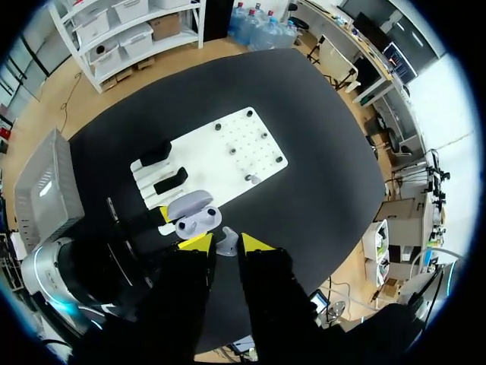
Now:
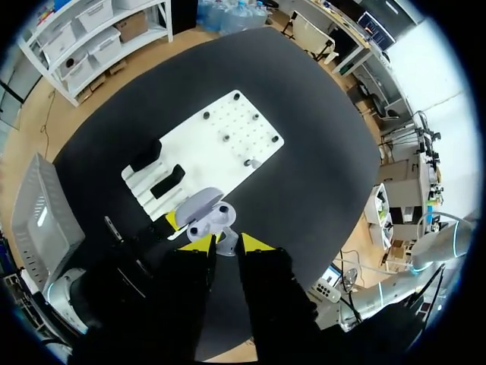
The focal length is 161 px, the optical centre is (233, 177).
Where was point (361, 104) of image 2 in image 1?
[376, 137]
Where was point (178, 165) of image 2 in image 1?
[182, 168]
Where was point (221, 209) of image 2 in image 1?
[209, 211]
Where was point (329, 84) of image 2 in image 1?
[344, 112]
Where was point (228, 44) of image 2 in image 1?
[250, 61]
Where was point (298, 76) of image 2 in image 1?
[313, 101]
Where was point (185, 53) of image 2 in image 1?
[209, 64]
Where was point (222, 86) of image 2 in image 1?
[237, 101]
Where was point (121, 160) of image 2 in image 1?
[134, 153]
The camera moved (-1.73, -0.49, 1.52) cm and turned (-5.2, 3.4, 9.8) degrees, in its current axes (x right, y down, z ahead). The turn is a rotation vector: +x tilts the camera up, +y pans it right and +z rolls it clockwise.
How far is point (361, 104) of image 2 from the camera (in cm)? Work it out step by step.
Match in image 1: (376, 137)
Lens distortion: too large to triangulate
Depth by eye ≈ 145.6 cm
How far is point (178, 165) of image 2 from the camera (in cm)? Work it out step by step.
Match in image 1: (182, 168)
Lens distortion: small
Without the rotation = (182, 168) rotated by (5.2, -3.4, -9.8) degrees = (169, 163)
Shift in x = 169 − 178 = -9 px, too small to triangulate
Depth by eye ≈ 23.4 cm
